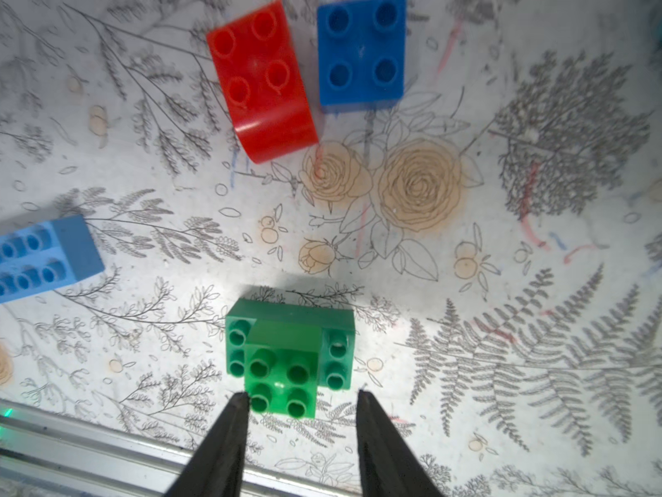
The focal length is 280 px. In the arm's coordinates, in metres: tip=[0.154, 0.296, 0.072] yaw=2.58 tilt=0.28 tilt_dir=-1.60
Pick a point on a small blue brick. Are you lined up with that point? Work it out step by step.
Small blue brick: at (31, 261)
Spot straight below the gripper: (309, 375)
Gap right in the picture ≈ -0.146 m
Gap up in the picture ≈ 0.033 m
Picture right, in the arm's axes = (cos(yaw), sin(yaw)) = (cos(2.58), sin(2.58)) = (-0.846, 0.533)
Picture up, in the arm's axes = (-sin(yaw), cos(yaw)) = (-0.533, -0.846)
Move = gap right * picture right + gap up * picture up = -0.146 * (-0.846, 0.533) + 0.033 * (-0.533, -0.846) = (0.106, -0.106) m
New position = tip + move = (0.154, 0.296) + (0.106, -0.106) = (0.260, 0.190) m
Distance to move = sqrt(0.106^2 + (-0.106)^2) = 0.150 m
Lined up (within 0.02 m)? 0.150 >= 0.02, so no
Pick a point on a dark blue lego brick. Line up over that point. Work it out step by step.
Dark blue lego brick: at (359, 28)
Spot straight below the gripper: (309, 375)
Gap right in the picture ≈ 0.015 m
Gap up in the picture ≈ 0.121 m
Picture right, in the arm's axes = (cos(yaw), sin(yaw)) = (cos(2.58), sin(2.58)) = (-0.846, 0.533)
Picture up, in the arm's axes = (-sin(yaw), cos(yaw)) = (-0.533, -0.846)
Move = gap right * picture right + gap up * picture up = 0.015 * (-0.846, 0.533) + 0.121 * (-0.533, -0.846) = (-0.077, -0.094) m
New position = tip + move = (0.154, 0.296) + (-0.077, -0.094) = (0.077, 0.202) m
Distance to move = sqrt((-0.077)^2 + (-0.094)^2) = 0.122 m
Already lined up (within 0.02 m)? 0.122 >= 0.02, so no
